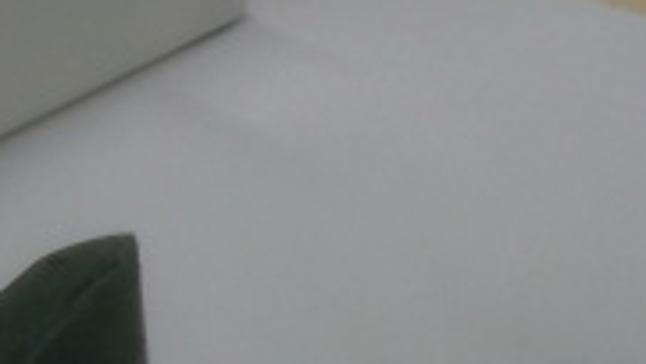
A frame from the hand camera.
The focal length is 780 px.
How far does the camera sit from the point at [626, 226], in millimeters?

293 mm

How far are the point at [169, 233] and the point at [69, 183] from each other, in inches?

2.5 in

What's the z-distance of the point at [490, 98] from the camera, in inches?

14.5 in

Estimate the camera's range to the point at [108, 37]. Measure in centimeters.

39.7 cm

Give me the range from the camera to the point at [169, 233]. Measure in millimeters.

321 mm

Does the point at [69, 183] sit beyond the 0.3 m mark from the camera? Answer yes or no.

Yes

